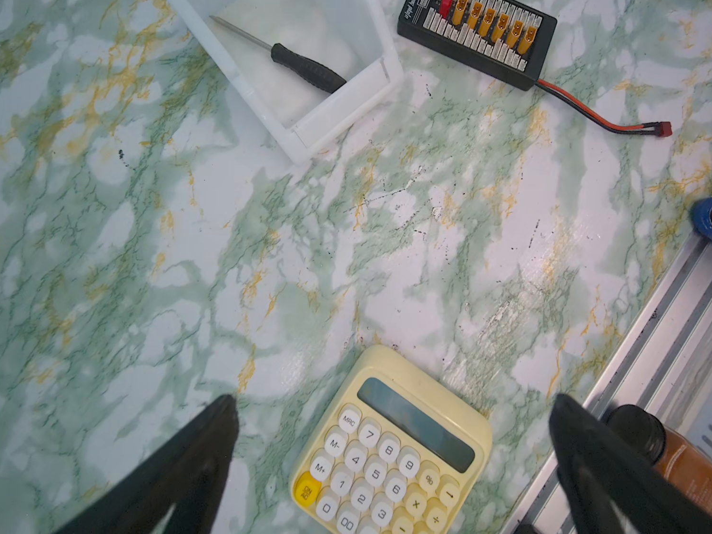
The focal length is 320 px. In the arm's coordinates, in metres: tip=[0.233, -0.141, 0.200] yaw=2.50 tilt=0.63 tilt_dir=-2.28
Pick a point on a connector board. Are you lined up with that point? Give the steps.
Connector board: pixel (468, 23)
Spot straight below the gripper: (375, 327)
Gap right in the image ~ 0.088 m
Gap up in the image ~ 0.264 m
Image right, in the arm's axes = (cos(yaw), sin(yaw)) = (cos(2.50), sin(2.50)) = (-0.801, 0.598)
Image up, in the arm's axes = (-sin(yaw), cos(yaw)) = (-0.598, -0.801)
Move = gap right * image right + gap up * image up = 0.088 * (-0.801, 0.598) + 0.264 * (-0.598, -0.801) = (-0.228, -0.159) m
New position = tip + move = (0.233, -0.141) + (-0.228, -0.159) = (0.005, -0.300) m
Length of the move = sqrt((-0.228)**2 + (-0.159)**2) = 0.278 m
Lined up (within 0.02 m)? 0.278 >= 0.02, so no
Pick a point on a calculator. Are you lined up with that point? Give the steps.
Calculator: pixel (392, 461)
Spot straight below the gripper: (375, 327)
Gap right in the image ~ 0.012 m
Gap up in the image ~ -0.092 m
Image right, in the arm's axes = (cos(yaw), sin(yaw)) = (cos(2.50), sin(2.50)) = (-0.801, 0.598)
Image up, in the arm's axes = (-sin(yaw), cos(yaw)) = (-0.598, -0.801)
Move = gap right * image right + gap up * image up = 0.012 * (-0.801, 0.598) + (-0.092) * (-0.598, -0.801) = (0.045, 0.081) m
New position = tip + move = (0.233, -0.141) + (0.045, 0.081) = (0.278, -0.060) m
Length of the move = sqrt(0.045**2 + 0.081**2) = 0.093 m
Lined up (within 0.02 m)? 0.093 >= 0.02, so no
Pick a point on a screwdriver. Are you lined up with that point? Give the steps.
Screwdriver: pixel (312, 72)
Spot straight below the gripper: (375, 327)
Gap right in the image ~ -0.057 m
Gap up in the image ~ 0.211 m
Image right, in the arm's axes = (cos(yaw), sin(yaw)) = (cos(2.50), sin(2.50)) = (-0.801, 0.598)
Image up, in the arm's axes = (-sin(yaw), cos(yaw)) = (-0.598, -0.801)
Move = gap right * image right + gap up * image up = -0.057 * (-0.801, 0.598) + 0.211 * (-0.598, -0.801) = (-0.081, -0.203) m
New position = tip + move = (0.233, -0.141) + (-0.081, -0.203) = (0.152, -0.344) m
Length of the move = sqrt((-0.081)**2 + (-0.203)**2) = 0.219 m
Lined up (within 0.02 m)? 0.219 >= 0.02, so no
